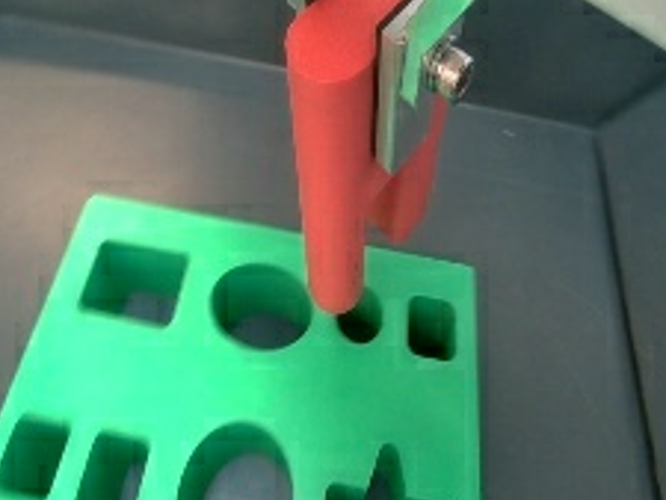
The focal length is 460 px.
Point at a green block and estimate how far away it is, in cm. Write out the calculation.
Position in the image: (143, 359)
Opposite edges: (13, 390), (475, 390)
Size in pixels = 475 − 13 = 462 px
Real size ≈ 23.2 cm
Distance = focal length × real size / size in pixels = 460 × 23.2 / 462 = 23.1 cm
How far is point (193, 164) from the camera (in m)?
0.355
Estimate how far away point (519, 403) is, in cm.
28.7
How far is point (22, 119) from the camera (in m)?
0.365
